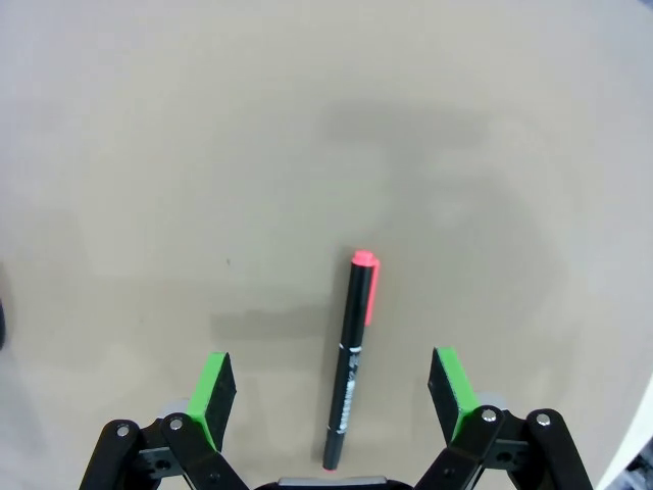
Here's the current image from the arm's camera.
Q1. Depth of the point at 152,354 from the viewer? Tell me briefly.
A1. From the viewpoint of this photo, the point at 152,354 is 18.9 centimetres away.

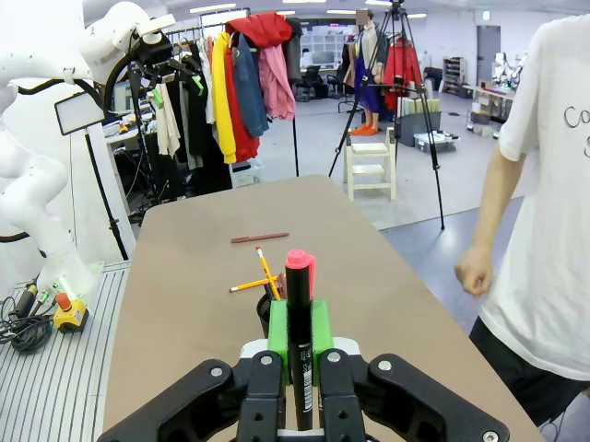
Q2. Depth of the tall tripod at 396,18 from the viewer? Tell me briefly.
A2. From the viewpoint of this photo, the tall tripod at 396,18 is 205.5 centimetres away.

